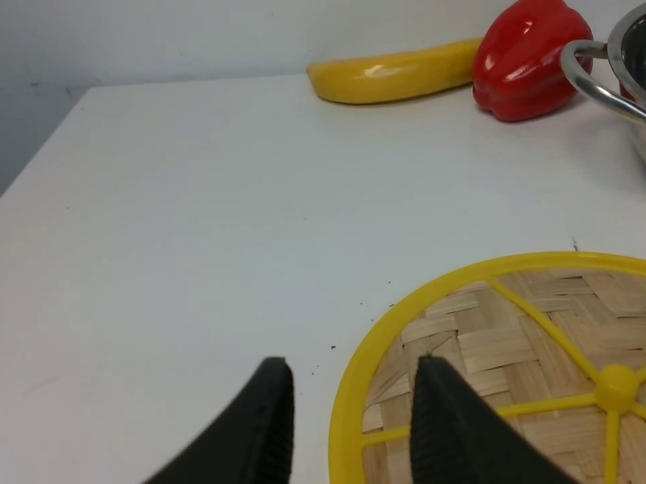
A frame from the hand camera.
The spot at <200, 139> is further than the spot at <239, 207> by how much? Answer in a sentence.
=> The spot at <200, 139> sits 7.5 cm further back.
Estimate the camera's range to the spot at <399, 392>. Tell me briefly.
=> About 26.0 cm from the camera.
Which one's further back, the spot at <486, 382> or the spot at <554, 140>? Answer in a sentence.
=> I think the spot at <554, 140>.
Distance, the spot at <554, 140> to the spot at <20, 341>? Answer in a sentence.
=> That's roughly 36.1 cm.
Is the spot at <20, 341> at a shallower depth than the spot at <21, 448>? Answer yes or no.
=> no
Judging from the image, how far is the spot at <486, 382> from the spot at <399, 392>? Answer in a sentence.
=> That's roughly 3.7 cm.
